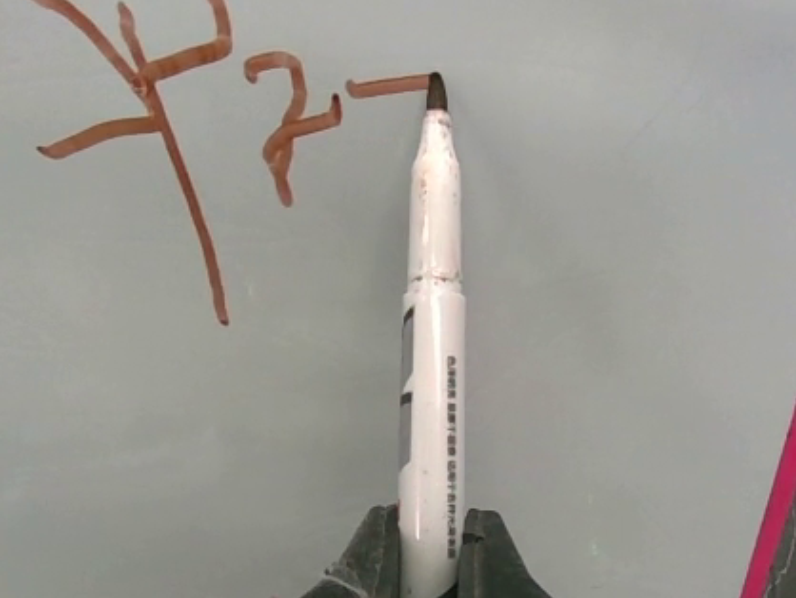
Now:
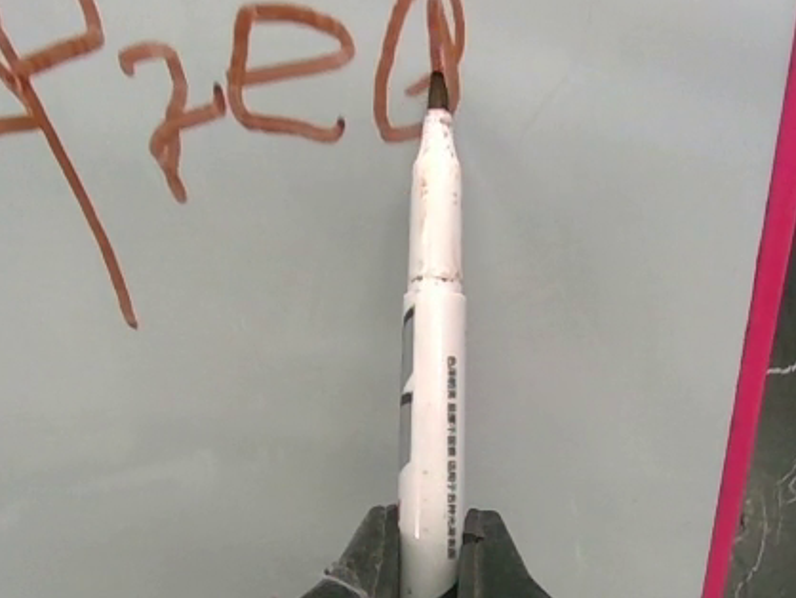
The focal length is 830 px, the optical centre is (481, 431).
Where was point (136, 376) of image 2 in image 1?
[223, 371]
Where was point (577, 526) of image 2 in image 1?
[631, 528]
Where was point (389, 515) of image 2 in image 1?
on the gripper
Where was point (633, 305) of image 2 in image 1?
[709, 316]
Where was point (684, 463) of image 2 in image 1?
[740, 469]
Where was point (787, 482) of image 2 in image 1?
out of view
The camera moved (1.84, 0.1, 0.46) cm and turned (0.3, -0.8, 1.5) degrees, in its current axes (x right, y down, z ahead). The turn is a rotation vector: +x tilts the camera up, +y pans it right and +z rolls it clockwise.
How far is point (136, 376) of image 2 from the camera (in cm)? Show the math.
In image 1: (223, 371)
Lens distortion: small
Corrected for the turn = (223, 371) rotated by (-0.3, 0.8, -1.5) degrees = (234, 382)
Parallax in x = 234 - 136 = 98 px
Pixels from centre = 234 - 481 = -247 px
Depth = (focal length * move right - pixels from centre * move ahead) / parallax = (830 * 1.84 - (-247) * 0.46) / 98 = (1527.2 - (-113.62)) / 98 = 1640.82 / 98 = 16.7 cm
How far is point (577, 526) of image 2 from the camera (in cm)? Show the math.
In image 1: (631, 528)
Lens distortion: small
Corrected for the turn = (631, 528) rotated by (-0.3, 0.8, -1.5) degrees = (646, 529)
Parallax in x = 646 - 577 = 69 px
Pixels from centre = 646 - 481 = 165 px
Depth = (focal length * move right - pixels from centre * move ahead) / parallax = (830 * 1.84 - 165 * 0.46) / 69 = (1527.2 - 75.9) / 69 = 1451.3 / 69 = 21.0 cm
